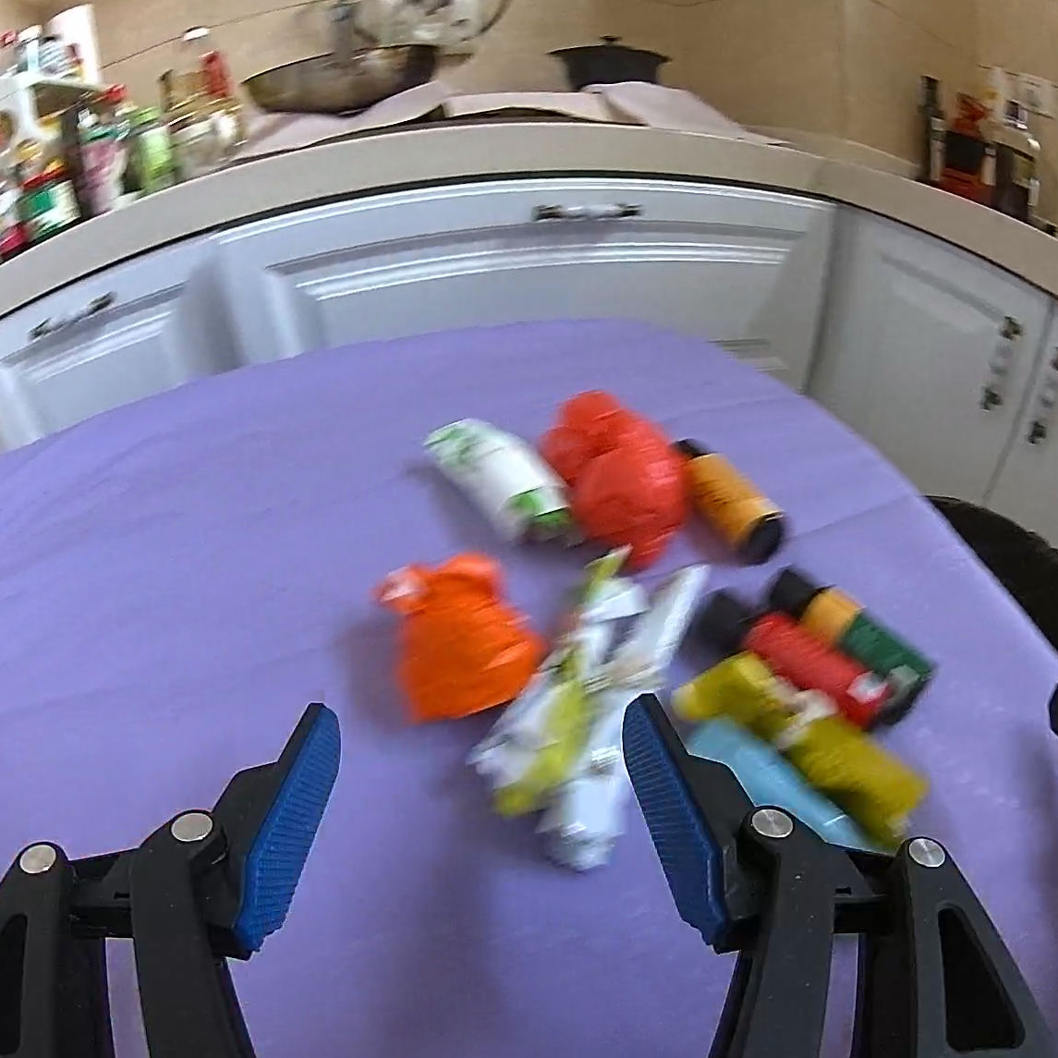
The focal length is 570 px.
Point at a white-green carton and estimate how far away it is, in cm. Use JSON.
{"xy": [501, 479], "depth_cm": 22.2}
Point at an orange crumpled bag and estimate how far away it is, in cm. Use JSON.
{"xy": [459, 640], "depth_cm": 15.1}
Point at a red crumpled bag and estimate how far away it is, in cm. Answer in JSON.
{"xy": [616, 479], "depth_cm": 19.7}
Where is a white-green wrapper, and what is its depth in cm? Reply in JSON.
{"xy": [579, 737], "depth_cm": 14.4}
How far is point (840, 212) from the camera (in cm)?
54.9
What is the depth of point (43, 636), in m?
0.21
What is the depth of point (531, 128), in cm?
46.5
